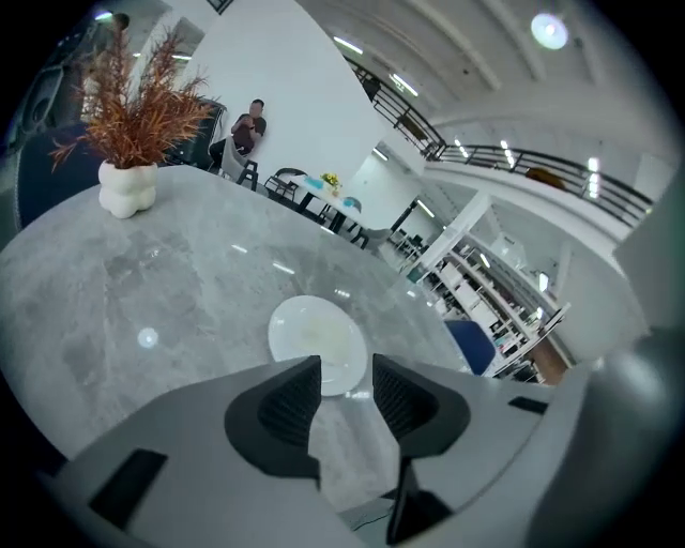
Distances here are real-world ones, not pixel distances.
If I drew a straight line from point 412,219 to point 439,157, how long would it be? 2505 mm
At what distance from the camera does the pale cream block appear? I can't find the pale cream block in this picture.
Check whether the camera can see a plate. yep
